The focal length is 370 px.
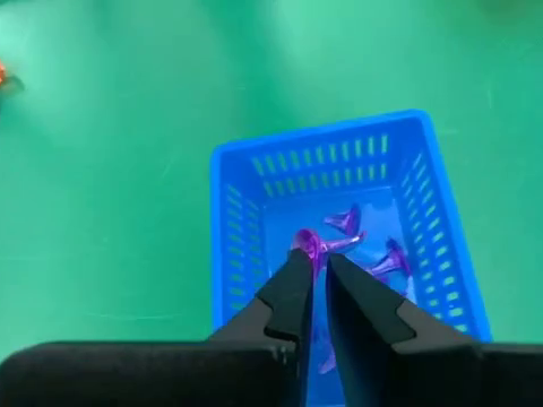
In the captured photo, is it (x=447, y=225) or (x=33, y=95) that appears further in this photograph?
(x=33, y=95)

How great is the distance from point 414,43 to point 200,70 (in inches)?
6.42

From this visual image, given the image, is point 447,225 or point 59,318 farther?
point 59,318

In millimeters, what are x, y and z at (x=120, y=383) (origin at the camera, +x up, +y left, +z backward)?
(-17, 15, -36)

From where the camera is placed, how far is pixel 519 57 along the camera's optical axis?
0.238 m

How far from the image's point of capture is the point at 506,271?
0.638 feet

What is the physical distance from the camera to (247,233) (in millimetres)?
206

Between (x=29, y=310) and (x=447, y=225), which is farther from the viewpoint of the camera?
(x=29, y=310)

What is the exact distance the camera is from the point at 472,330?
0.472ft

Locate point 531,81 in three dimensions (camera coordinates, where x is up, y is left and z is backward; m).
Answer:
(0.079, -0.169, -0.230)

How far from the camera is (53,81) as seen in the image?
1.079 feet

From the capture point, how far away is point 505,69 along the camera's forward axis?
23.7 cm

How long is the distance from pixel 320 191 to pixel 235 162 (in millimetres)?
60

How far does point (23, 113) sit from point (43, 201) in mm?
95

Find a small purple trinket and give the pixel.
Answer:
(309, 242)

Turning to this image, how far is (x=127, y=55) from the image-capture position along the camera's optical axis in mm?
320

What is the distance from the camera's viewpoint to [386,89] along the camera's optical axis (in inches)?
9.91

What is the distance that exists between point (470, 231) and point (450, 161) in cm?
4.6
